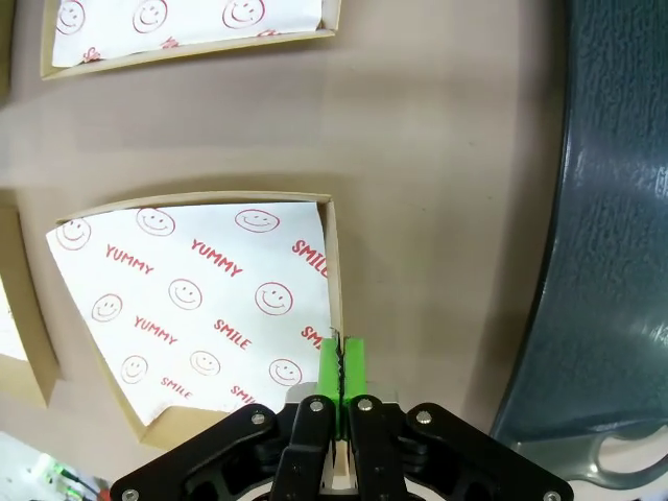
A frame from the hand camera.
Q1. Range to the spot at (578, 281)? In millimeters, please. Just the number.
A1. 155

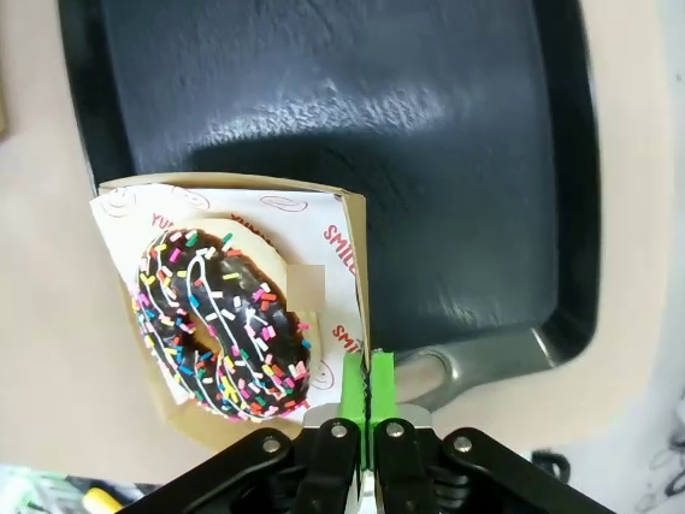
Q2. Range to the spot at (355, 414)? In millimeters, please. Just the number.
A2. 115

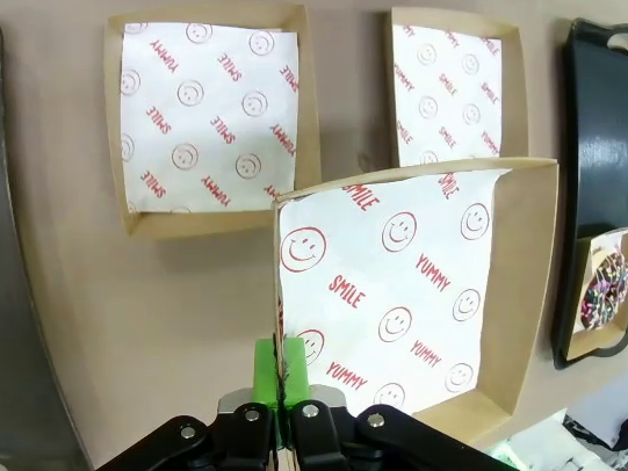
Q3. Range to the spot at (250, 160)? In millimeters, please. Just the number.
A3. 289

